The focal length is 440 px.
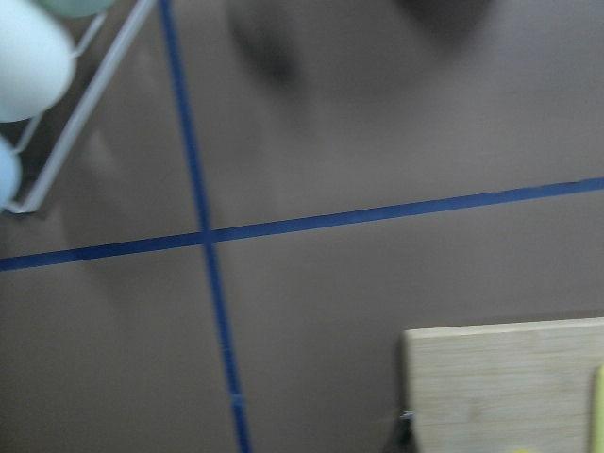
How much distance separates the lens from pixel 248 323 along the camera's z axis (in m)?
0.356

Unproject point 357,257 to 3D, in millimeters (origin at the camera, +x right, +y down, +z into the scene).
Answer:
(44, 23, 354)

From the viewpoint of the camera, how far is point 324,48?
343 mm

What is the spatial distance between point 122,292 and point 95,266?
0.095 feet

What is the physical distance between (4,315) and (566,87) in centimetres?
48.7

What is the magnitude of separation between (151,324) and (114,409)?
78mm

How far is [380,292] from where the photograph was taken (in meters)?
0.356

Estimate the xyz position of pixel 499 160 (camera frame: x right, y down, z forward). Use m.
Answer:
(0.158, -0.055, 0.352)

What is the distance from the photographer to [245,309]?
1.166 ft

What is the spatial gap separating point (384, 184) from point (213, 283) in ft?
0.520

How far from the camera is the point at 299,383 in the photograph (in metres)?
0.359

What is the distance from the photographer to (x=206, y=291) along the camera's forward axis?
35.4 centimetres

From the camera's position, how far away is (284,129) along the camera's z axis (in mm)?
347

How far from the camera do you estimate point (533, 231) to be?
1.172ft

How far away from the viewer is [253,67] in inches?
13.50

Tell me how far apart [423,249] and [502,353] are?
0.103 meters

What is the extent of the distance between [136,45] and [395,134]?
214 millimetres

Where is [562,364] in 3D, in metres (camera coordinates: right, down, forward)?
(0.209, 0.109, 0.351)
